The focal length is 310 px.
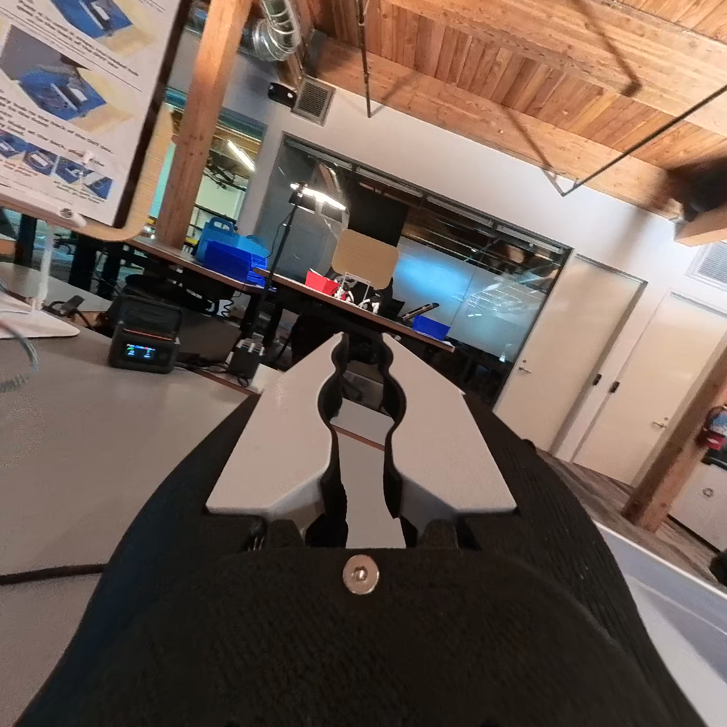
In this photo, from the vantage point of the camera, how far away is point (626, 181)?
3.352 metres

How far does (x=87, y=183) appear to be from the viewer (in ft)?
1.348

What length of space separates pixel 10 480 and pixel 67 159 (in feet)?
1.381

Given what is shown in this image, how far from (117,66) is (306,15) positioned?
418.9cm

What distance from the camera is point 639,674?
43 millimetres

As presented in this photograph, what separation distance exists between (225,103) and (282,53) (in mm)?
1379

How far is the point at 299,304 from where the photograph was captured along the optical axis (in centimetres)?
176.7

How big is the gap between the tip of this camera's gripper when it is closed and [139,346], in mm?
400

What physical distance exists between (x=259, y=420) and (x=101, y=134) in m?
0.569

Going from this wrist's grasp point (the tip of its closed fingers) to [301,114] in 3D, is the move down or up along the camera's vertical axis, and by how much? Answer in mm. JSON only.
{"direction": "up", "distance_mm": 2859}

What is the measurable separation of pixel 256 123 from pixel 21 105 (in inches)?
165.02

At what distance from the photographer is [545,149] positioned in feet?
11.000

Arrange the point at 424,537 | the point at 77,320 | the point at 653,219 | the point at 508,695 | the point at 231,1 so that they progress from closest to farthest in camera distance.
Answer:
the point at 508,695 < the point at 424,537 < the point at 77,320 < the point at 231,1 < the point at 653,219

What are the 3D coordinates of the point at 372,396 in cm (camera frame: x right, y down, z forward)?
(10.4, 36.8, 342.6)

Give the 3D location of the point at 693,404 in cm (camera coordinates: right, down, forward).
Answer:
(286.1, 35.7, 264.8)

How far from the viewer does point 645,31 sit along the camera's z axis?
83.20 inches

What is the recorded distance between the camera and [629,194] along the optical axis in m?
3.374

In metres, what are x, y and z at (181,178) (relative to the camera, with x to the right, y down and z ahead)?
(-1.482, -1.506, 2.489)

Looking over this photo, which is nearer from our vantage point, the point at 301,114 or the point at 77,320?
the point at 77,320

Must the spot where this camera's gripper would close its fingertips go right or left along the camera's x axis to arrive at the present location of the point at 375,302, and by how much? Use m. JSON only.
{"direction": "right", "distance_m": 0.082}

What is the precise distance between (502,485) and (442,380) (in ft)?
0.131

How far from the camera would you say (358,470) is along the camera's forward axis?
0.402 metres

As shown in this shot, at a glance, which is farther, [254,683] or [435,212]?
[435,212]

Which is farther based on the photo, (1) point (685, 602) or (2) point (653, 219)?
(2) point (653, 219)

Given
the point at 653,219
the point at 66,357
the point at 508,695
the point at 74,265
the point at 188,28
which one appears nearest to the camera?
the point at 508,695

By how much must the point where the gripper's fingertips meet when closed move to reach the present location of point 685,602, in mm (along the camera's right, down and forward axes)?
(253, 202, 86)

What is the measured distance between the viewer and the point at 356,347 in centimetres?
183.7
